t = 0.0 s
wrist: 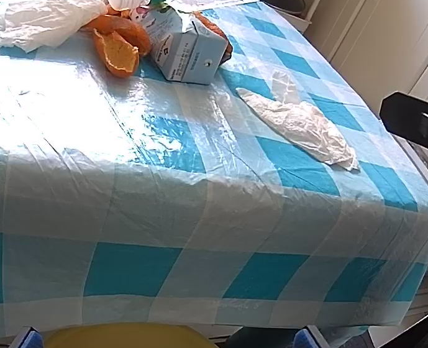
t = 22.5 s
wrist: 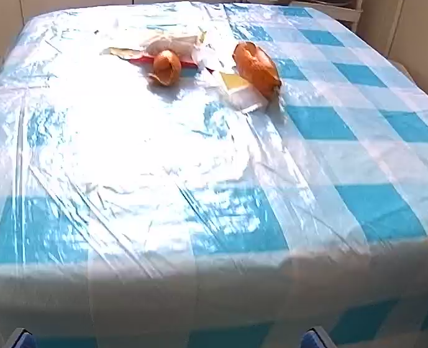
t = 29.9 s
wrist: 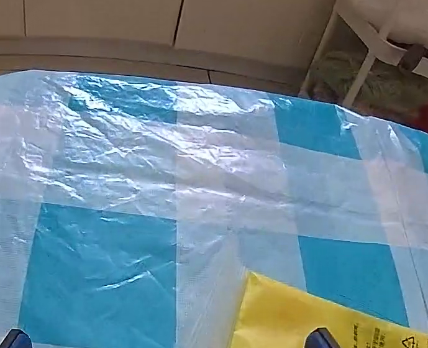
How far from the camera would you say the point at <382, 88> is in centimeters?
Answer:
74.0
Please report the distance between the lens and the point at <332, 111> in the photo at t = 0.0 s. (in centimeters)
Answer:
39.8
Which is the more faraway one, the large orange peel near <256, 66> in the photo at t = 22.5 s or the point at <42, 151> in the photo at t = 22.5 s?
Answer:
large orange peel near <256, 66> in the photo at t = 22.5 s
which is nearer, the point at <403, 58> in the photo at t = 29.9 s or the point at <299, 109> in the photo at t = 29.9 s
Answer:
point at <299, 109> in the photo at t = 29.9 s
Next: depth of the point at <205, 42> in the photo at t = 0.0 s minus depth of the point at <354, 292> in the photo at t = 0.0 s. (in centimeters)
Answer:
-5.5
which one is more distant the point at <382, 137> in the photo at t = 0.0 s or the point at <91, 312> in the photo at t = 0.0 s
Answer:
point at <382, 137> in the photo at t = 0.0 s
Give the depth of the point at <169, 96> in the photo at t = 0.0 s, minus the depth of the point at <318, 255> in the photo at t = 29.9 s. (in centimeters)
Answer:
12.4
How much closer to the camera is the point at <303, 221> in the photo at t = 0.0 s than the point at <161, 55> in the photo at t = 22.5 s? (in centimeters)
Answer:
10.1
